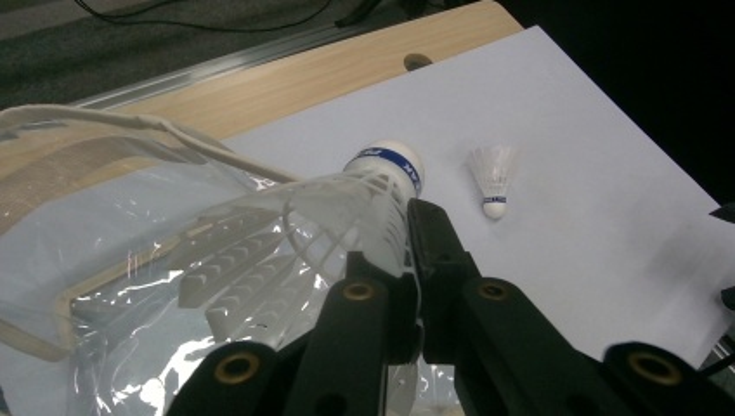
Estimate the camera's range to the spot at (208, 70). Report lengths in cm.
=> 125.6 centimetres
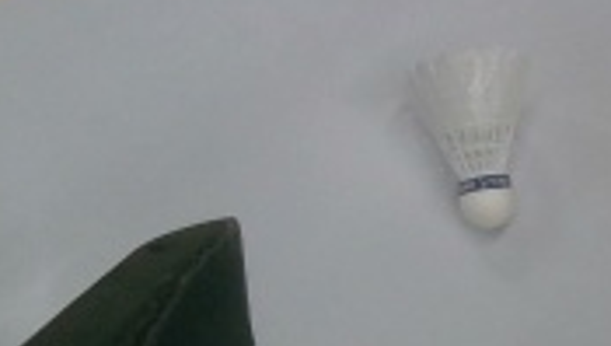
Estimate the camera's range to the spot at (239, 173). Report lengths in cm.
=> 35.9 centimetres
